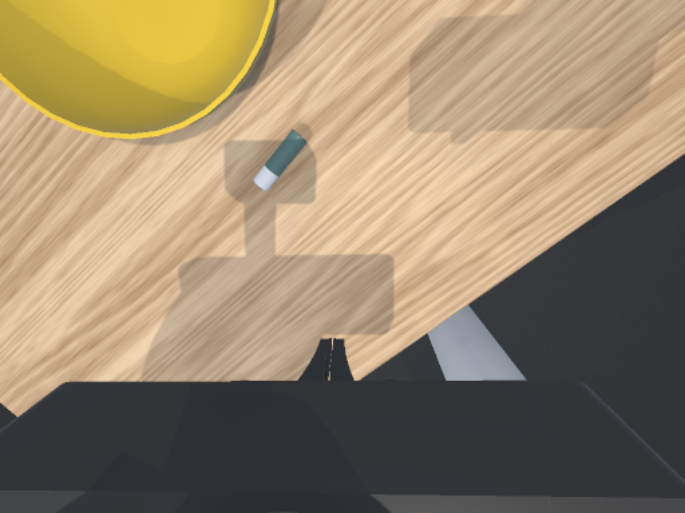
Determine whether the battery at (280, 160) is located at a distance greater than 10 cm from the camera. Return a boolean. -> true
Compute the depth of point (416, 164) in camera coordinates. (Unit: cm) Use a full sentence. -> From where the picture was taken, point (416, 164) is about 26.3 cm away.
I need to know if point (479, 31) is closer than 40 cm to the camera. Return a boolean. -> true
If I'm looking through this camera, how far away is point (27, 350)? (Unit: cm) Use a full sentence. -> The z-distance from the camera to point (27, 350) is 32.8 cm.
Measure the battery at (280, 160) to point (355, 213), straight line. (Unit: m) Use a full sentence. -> The actual distance between the battery at (280, 160) and point (355, 213) is close to 0.072 m.
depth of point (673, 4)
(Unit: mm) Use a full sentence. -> Point (673, 4) sits 227 mm from the camera.
